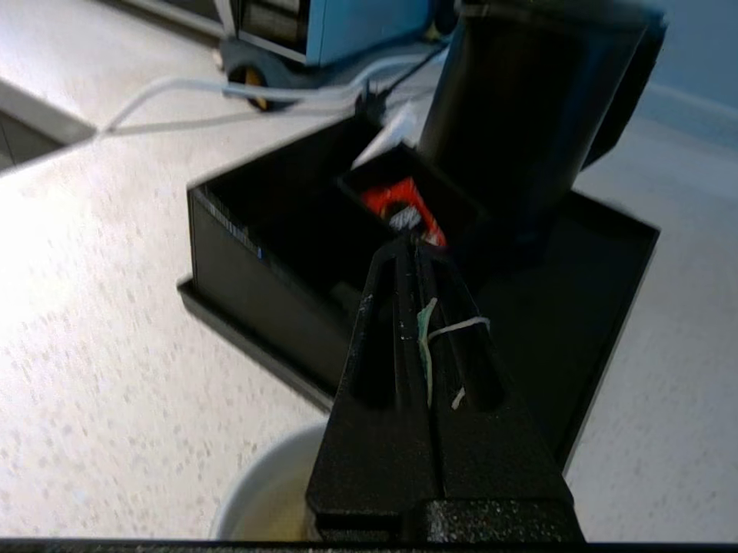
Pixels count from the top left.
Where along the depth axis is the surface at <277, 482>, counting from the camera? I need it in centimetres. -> 16 centimetres
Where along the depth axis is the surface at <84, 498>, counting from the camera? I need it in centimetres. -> 23 centimetres
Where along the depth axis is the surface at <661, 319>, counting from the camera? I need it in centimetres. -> 40 centimetres
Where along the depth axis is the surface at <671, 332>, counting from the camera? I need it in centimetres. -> 39 centimetres
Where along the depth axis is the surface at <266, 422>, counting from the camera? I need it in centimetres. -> 27 centimetres
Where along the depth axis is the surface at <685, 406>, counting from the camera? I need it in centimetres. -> 34 centimetres
